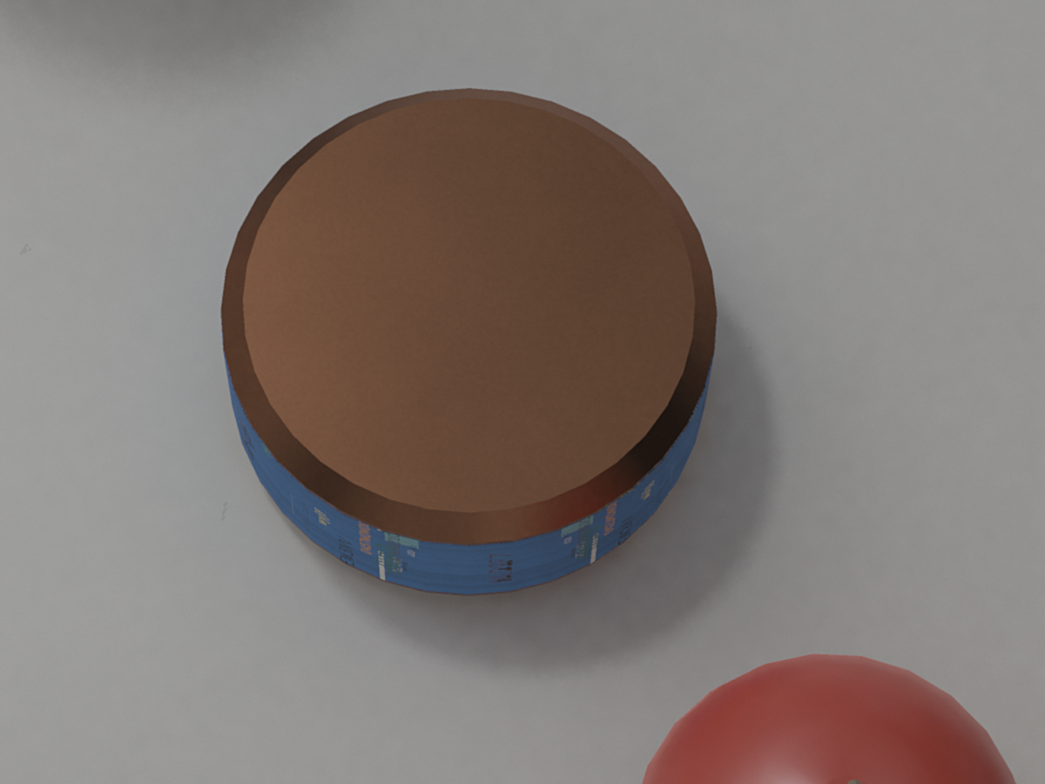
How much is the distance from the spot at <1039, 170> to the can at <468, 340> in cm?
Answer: 12.2
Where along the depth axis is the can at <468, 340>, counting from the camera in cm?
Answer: 58.5
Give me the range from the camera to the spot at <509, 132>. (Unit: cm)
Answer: 60.0
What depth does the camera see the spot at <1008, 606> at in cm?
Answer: 60.6
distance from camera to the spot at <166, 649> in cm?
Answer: 60.0
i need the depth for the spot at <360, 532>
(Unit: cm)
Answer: 58.3
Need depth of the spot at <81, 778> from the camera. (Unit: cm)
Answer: 59.1
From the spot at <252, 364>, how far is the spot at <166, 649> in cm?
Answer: 5.5
